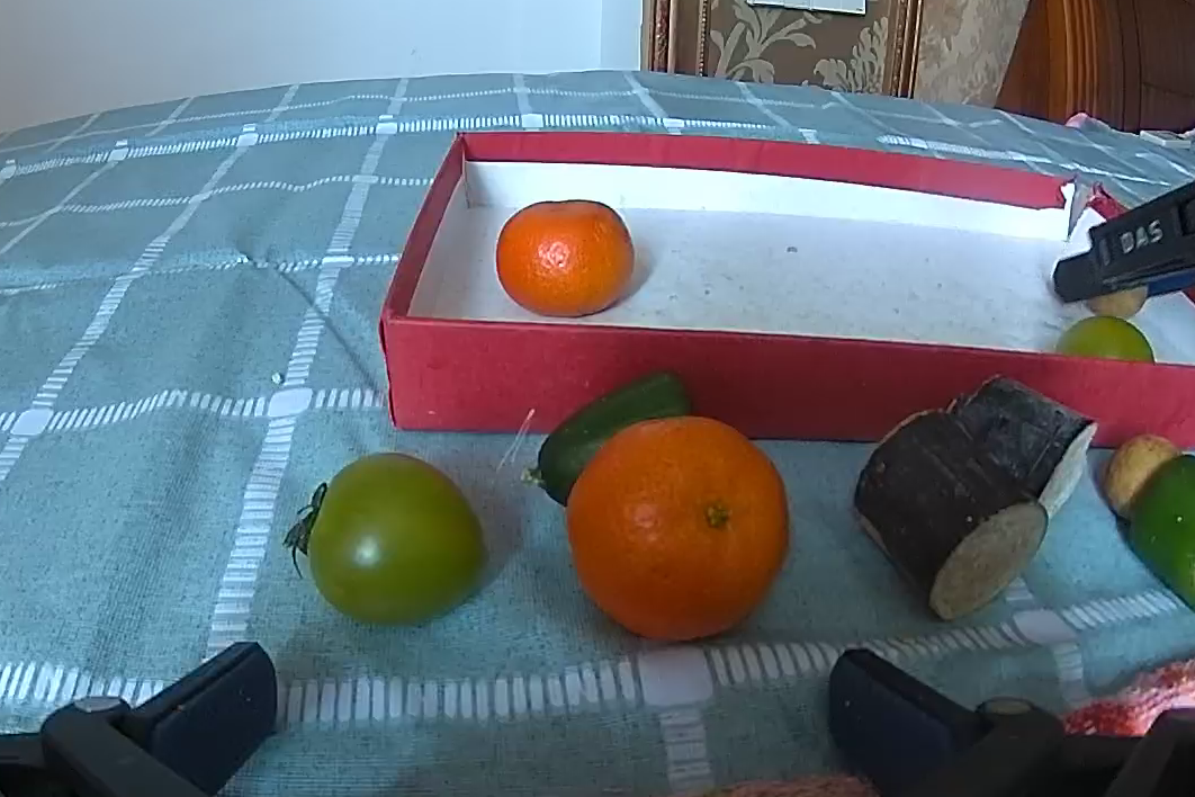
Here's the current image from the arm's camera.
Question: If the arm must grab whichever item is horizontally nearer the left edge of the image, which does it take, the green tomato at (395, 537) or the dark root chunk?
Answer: the green tomato

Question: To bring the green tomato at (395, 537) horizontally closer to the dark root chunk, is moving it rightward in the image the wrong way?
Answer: no

